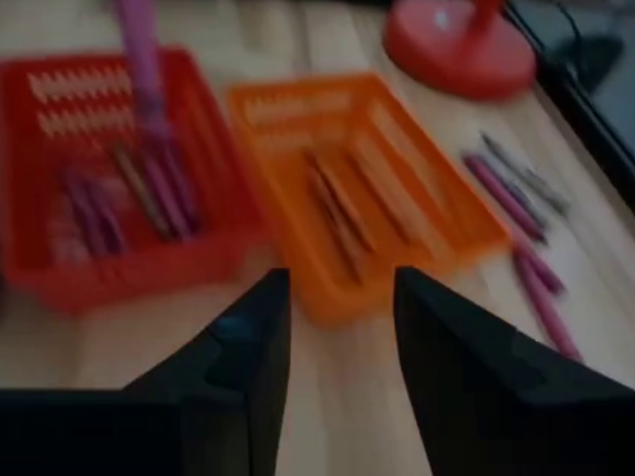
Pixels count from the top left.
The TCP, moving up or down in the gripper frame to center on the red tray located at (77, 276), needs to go 4.4 cm down.
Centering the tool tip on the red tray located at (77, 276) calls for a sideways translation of 10.2 cm to the left.
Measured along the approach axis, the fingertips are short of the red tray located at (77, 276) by 8.5 cm.
